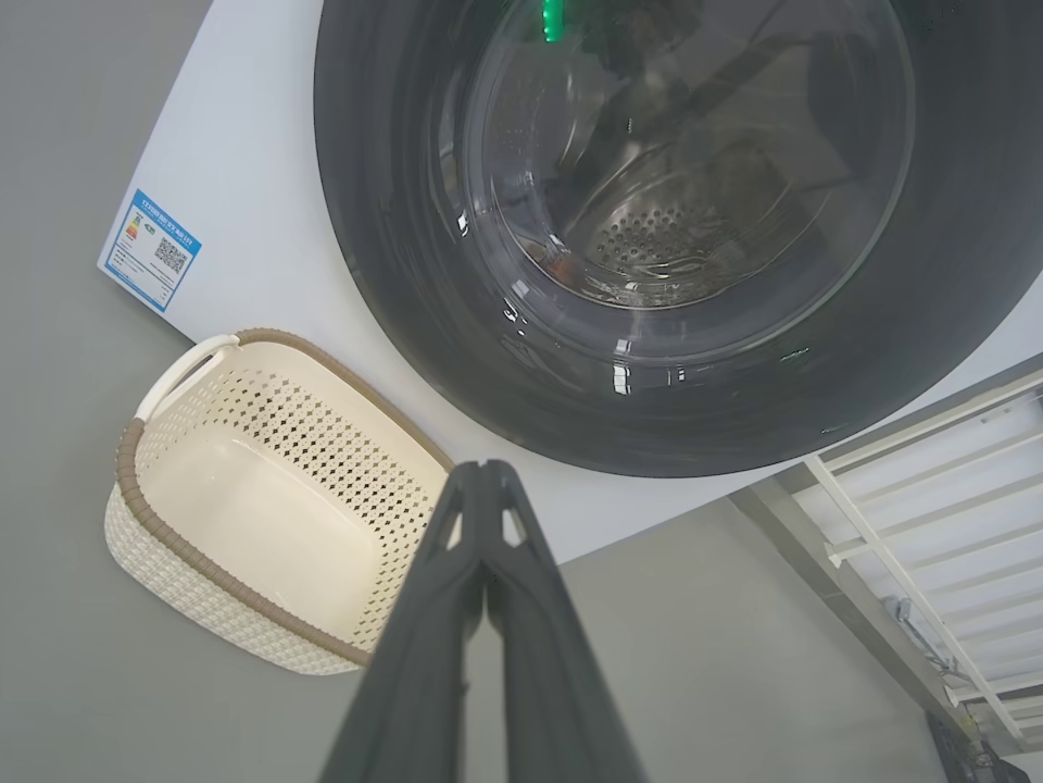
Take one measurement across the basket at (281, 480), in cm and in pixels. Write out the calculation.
Actual size ~ 23.2 cm
Edge pixels: (202, 626), (343, 367)
Size in the image = sqrt((343 - 202)**2 + (626 - 367)**2) = 295 px
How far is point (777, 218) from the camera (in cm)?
36.3
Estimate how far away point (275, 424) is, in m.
0.52
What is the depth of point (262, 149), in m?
0.39
